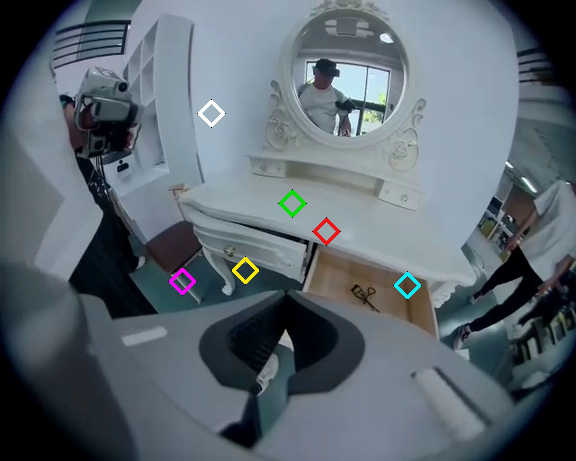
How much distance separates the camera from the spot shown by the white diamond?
63.7 cm
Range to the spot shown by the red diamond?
30.4 cm
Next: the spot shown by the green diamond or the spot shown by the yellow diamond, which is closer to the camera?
the spot shown by the green diamond
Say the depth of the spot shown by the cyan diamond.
33.2 cm
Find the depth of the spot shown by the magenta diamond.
64.4 cm
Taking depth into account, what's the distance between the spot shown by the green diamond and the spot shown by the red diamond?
14.8 cm
